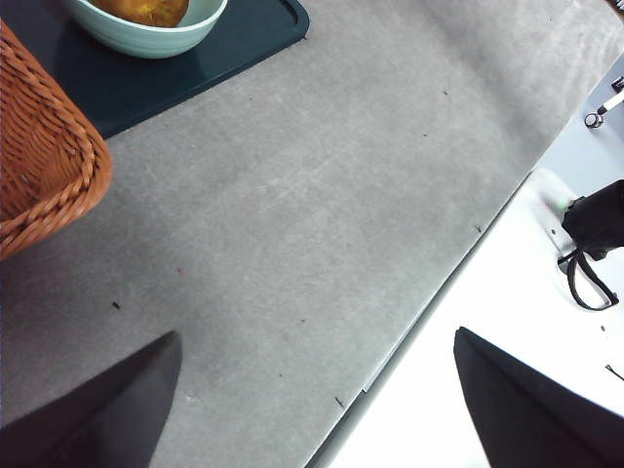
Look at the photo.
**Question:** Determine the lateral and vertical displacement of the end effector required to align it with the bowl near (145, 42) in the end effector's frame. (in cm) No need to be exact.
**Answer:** Needs 12 cm left and 9 cm up to point at the bowl near (145, 42).

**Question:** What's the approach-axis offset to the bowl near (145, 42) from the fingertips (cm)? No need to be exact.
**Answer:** 23 cm.

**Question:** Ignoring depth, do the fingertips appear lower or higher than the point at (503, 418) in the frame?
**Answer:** In the frame, the fingertips appear higher than the point at (503, 418).

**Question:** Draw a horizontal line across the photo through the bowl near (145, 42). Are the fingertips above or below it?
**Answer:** In the photo, the fingertips are below the bowl near (145, 42).

